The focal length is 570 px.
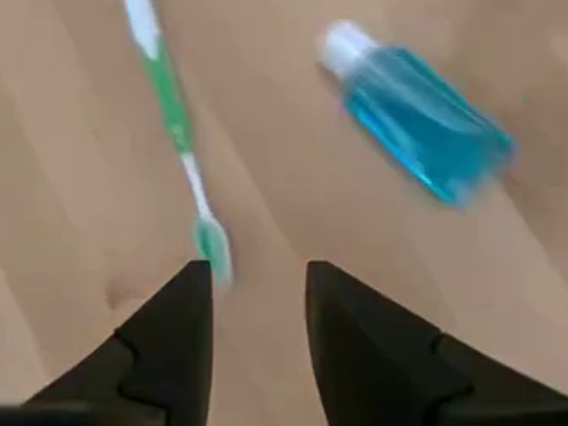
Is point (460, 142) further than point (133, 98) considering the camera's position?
No

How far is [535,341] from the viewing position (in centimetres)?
25.5

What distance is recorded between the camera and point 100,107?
0.285 meters

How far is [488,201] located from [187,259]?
0.455 feet

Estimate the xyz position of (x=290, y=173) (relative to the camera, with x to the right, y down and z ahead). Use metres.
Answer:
(0.002, -0.019, 0.270)

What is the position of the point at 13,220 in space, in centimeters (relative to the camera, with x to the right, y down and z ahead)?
(-14.5, 0.4, 28.9)

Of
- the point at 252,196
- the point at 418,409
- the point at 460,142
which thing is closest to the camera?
the point at 418,409

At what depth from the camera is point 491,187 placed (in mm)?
258

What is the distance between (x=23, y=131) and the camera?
290mm

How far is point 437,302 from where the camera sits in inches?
10.24

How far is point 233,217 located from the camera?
27.3 centimetres

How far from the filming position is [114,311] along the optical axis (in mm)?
280

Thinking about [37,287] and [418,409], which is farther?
[37,287]

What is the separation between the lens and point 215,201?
10.82 inches

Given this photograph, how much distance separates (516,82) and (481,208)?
0.057 meters

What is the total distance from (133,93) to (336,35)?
0.104 meters

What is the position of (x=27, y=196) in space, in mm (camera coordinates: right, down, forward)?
(-137, -9, 289)

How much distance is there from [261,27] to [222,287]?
0.127m

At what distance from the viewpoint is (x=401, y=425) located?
0.070 metres

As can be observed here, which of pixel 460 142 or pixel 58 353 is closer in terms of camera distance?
pixel 460 142

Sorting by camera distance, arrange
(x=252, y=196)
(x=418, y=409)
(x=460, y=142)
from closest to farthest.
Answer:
(x=418, y=409)
(x=460, y=142)
(x=252, y=196)

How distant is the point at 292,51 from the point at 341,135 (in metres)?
0.047

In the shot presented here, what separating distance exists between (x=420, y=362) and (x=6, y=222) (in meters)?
0.275
